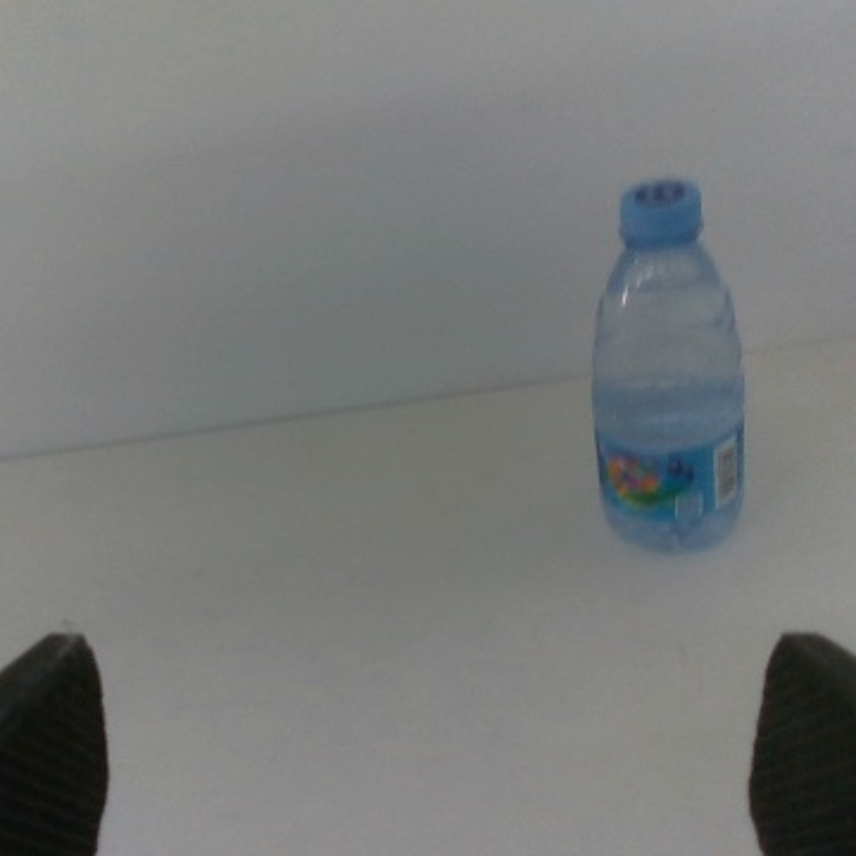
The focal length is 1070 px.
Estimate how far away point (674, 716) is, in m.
0.418
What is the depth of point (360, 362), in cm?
64.5
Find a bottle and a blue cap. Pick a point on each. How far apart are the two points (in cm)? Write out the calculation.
Bottle: pixel (666, 379), depth ≈ 45.5 cm
Blue cap: pixel (662, 203), depth ≈ 42.8 cm
Difference in the image plane ≈ 6.9 cm
Depth difference = 45.5 - 42.8 = 2.7 cm
Total distance = sqrt(difference in the image plane^2 + depth difference^2) = sqrt(6.9^2 + 2.7^2) = 7.4 cm
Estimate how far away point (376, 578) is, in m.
0.521
